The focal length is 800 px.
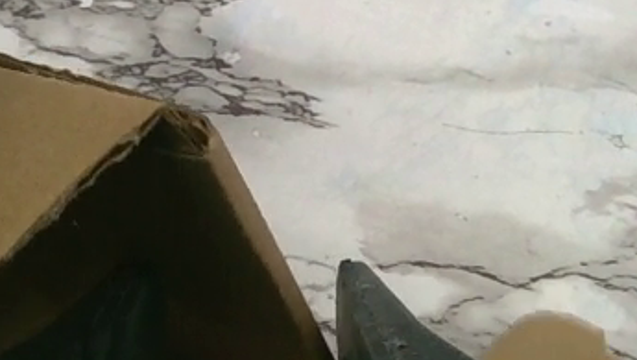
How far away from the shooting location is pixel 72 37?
24.4cm

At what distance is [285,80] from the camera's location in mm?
235

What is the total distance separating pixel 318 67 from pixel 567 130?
7.3 centimetres

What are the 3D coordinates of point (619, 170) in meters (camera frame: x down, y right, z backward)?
(-0.003, 0.080, -0.219)

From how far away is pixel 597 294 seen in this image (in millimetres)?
199

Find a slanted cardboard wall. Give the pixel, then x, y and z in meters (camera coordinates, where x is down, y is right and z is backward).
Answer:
(23, 165), at (-0.002, -0.039, -0.102)

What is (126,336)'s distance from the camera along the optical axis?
11.2 cm

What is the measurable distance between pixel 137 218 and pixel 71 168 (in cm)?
2.6

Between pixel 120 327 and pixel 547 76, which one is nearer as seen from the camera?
pixel 120 327

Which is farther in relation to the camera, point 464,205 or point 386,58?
point 386,58

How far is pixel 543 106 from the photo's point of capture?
23.1cm

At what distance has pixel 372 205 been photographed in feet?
0.695

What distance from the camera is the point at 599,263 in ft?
0.669

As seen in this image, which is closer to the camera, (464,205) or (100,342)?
(100,342)

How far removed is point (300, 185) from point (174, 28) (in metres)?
0.070

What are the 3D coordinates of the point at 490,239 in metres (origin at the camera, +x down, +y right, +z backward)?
(0.015, 0.043, -0.207)

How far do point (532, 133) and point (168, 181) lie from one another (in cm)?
13.7

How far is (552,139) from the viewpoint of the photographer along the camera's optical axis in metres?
0.224
